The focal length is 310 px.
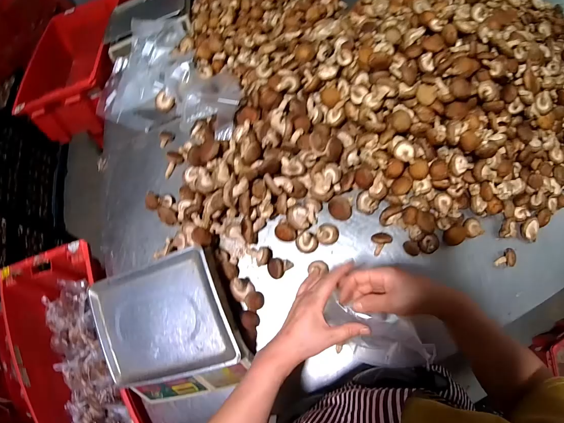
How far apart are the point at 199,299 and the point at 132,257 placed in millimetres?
281

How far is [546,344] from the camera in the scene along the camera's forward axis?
979 mm

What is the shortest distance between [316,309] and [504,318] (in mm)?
506

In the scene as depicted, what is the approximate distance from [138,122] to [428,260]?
0.886 metres

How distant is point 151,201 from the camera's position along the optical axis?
0.761m

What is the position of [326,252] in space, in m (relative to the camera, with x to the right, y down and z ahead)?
(0.096, 0.091, 0.682)

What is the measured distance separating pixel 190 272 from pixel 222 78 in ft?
1.733

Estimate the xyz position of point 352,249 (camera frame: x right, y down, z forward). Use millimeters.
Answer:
(153, 85, 680)

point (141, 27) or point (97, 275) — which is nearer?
point (97, 275)

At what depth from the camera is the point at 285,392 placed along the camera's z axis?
605 mm

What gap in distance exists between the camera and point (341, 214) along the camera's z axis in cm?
67.3

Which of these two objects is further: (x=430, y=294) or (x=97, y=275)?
(x=97, y=275)

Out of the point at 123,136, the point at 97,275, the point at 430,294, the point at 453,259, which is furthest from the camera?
the point at 123,136

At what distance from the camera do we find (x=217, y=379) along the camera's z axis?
594 millimetres

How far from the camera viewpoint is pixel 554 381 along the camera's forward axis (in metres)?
0.216

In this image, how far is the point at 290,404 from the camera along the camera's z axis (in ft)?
1.971

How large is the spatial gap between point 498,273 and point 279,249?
52.2 cm

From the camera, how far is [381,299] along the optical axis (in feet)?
1.255

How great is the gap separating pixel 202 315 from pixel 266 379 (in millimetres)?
260

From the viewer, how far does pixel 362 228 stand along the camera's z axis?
686 mm

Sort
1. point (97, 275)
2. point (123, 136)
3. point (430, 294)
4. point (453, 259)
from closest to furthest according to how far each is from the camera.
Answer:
point (430, 294), point (453, 259), point (97, 275), point (123, 136)

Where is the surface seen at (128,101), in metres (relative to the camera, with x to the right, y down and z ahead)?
(-0.514, -0.333, 0.885)
